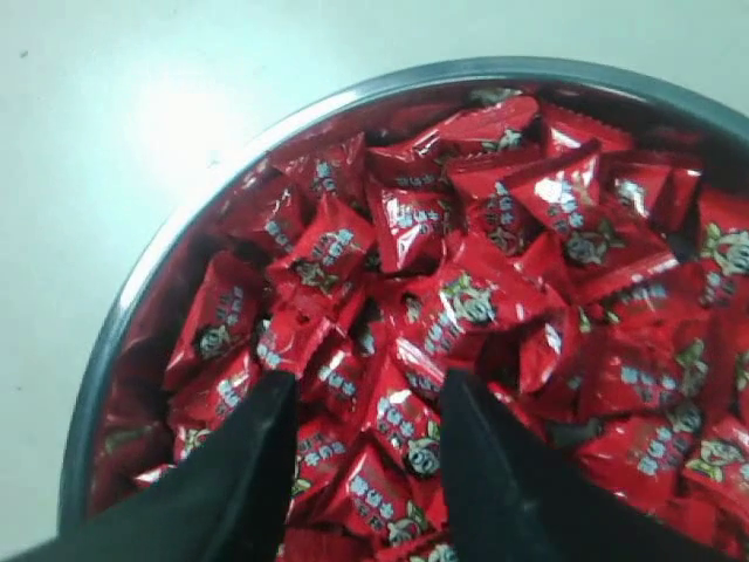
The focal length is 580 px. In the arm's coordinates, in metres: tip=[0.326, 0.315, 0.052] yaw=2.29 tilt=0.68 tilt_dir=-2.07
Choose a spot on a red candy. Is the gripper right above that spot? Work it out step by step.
Red candy: pixel (404, 427)
Spot straight below the gripper: (412, 413)
Error right in the picture ≈ -0.003 m
Error up in the picture ≈ -0.004 m
Picture right, in the arm's axes = (cos(yaw), sin(yaw)) = (cos(2.29), sin(2.29)) = (-0.659, 0.752)
Picture up, in the arm's axes = (-sin(yaw), cos(yaw)) = (-0.752, -0.659)
Move = error right * picture right + error up * picture up = -0.003 * (-0.659, 0.752) + (-0.004) * (-0.752, -0.659) = (0.005, 0.000) m
Goal = tip + move = (0.326, 0.315) + (0.005, 0.000) = (0.331, 0.315) m
Length of the move = sqrt(0.005^2 + 0.000^2) = 0.005 m
Lined up (within 0.02 m)? 0.005 < 0.02, so yes
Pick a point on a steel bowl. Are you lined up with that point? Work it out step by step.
Steel bowl: pixel (142, 275)
Spot straight below the gripper: (412, 413)
Error right in the picture ≈ -0.085 m
Error up in the picture ≈ 0.041 m
Picture right, in the arm's axes = (cos(yaw), sin(yaw)) = (cos(2.29), sin(2.29)) = (-0.659, 0.752)
Picture up, in the arm's axes = (-sin(yaw), cos(yaw)) = (-0.752, -0.659)
Move = error right * picture right + error up * picture up = -0.085 * (-0.659, 0.752) + 0.041 * (-0.752, -0.659) = (0.025, -0.091) m
Goal = tip + move = (0.326, 0.315) + (0.025, -0.091) = (0.351, 0.224) m
Length of the move = sqrt(0.025^2 + (-0.091)^2) = 0.094 m
Lined up (within 0.02 m)? 0.094 >= 0.02, so no
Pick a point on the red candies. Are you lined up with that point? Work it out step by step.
Red candies: pixel (468, 299)
Spot straight below the gripper: (412, 413)
Error right in the picture ≈ 0.018 m
Error up in the picture ≈ 0.031 m
Picture right, in the arm's axes = (cos(yaw), sin(yaw)) = (cos(2.29), sin(2.29)) = (-0.659, 0.752)
Picture up, in the arm's axes = (-sin(yaw), cos(yaw)) = (-0.752, -0.659)
Move = error right * picture right + error up * picture up = 0.018 * (-0.659, 0.752) + 0.031 * (-0.752, -0.659) = (-0.035, -0.007) m
Goal = tip + move = (0.326, 0.315) + (-0.035, -0.007) = (0.291, 0.308) m
Length of the move = sqrt((-0.035)^2 + (-0.007)^2) = 0.036 m
Lined up (within 0.02 m)? 0.036 >= 0.02, so no
